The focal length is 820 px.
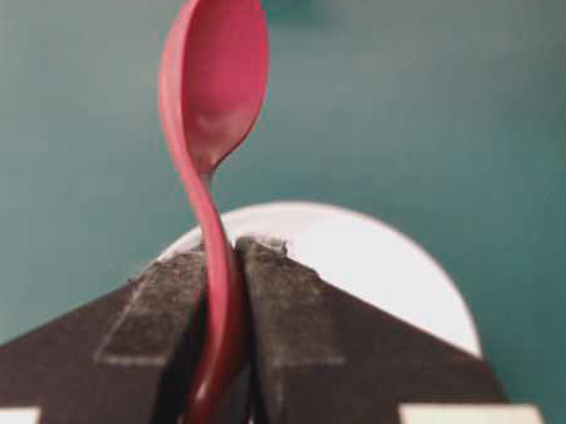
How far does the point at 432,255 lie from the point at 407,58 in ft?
0.523

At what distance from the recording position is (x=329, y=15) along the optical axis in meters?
0.578

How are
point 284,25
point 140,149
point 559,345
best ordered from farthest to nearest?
point 284,25 → point 140,149 → point 559,345

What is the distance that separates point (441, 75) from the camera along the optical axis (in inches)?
21.52

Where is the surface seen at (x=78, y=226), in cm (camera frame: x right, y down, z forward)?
(-11.6, 0.8, 46.1)

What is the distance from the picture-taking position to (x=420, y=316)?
0.379 metres

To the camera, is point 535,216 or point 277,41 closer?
point 535,216

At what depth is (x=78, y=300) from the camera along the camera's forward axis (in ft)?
1.415

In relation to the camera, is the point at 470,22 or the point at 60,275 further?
the point at 470,22

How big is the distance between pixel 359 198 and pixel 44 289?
0.606 ft

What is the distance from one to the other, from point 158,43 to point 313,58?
0.105 metres

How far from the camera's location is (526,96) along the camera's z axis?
21.19 inches

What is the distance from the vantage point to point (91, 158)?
19.34 inches

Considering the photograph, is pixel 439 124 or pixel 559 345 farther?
pixel 439 124

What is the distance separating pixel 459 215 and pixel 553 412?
0.123 meters

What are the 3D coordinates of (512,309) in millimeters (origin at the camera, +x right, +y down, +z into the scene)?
(121, 52, 441)

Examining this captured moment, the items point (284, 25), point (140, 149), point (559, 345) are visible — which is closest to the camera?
point (559, 345)

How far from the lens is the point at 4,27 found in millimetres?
559

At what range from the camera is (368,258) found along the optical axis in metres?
0.392

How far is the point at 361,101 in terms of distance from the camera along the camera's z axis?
52.9 cm

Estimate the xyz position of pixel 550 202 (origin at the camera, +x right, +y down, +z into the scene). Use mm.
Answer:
(155, -5, 486)

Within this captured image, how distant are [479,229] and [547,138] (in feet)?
0.289
